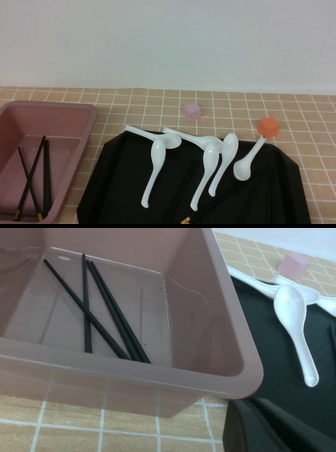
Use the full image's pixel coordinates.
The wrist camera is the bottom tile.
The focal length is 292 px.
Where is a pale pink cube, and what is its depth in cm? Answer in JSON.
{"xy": [293, 265], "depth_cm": 53.1}
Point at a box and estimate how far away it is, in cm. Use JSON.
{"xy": [208, 308], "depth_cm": 27.3}
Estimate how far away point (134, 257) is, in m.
0.41
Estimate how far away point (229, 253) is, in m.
0.54
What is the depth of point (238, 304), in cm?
24.9
